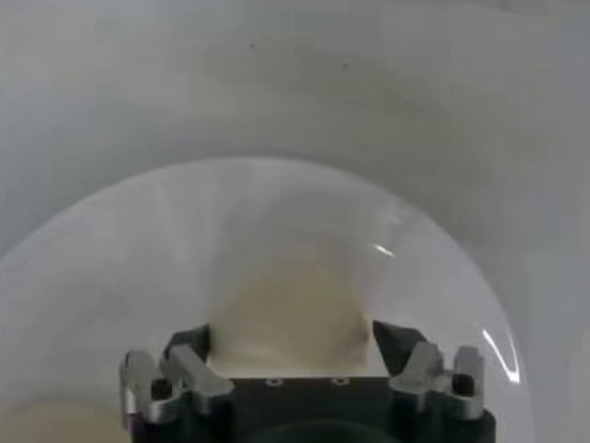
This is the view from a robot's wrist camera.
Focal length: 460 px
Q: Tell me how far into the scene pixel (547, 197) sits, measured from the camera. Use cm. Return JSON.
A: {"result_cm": 28.8}
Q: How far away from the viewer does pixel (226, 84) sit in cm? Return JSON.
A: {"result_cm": 23.6}
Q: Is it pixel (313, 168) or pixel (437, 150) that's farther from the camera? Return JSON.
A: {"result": "pixel (437, 150)"}
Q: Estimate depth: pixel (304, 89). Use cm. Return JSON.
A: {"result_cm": 24.7}
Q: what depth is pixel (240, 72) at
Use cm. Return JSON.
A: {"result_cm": 23.8}
